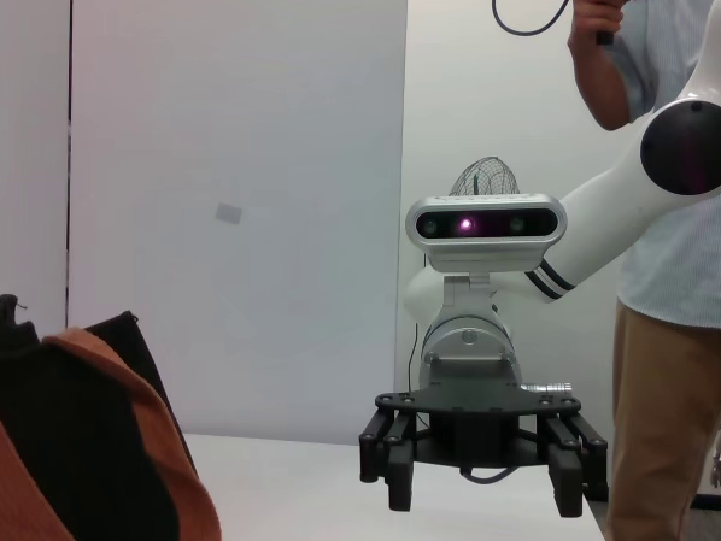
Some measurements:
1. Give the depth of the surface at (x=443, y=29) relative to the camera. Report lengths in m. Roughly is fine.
2.40m
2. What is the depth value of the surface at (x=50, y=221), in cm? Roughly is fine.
86cm
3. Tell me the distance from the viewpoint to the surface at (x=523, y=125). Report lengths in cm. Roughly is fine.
240cm
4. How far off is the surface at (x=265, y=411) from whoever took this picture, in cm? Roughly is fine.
89cm
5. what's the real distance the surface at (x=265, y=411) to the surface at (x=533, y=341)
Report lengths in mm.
1757mm
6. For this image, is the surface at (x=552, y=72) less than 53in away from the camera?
nope
